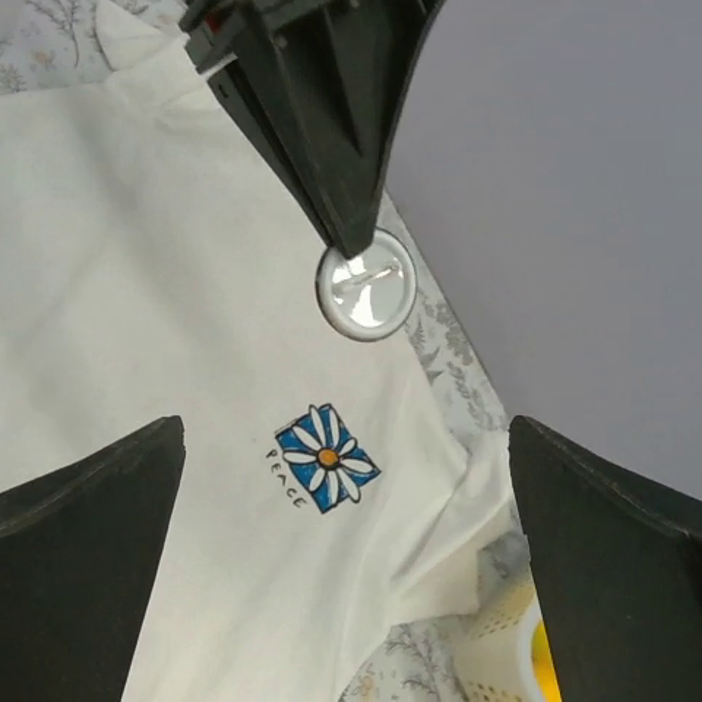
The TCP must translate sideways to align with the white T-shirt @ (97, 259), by 178 mm left.
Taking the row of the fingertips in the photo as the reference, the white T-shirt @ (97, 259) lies above it.
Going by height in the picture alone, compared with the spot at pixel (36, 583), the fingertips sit higher.
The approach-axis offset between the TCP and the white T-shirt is 229 mm.
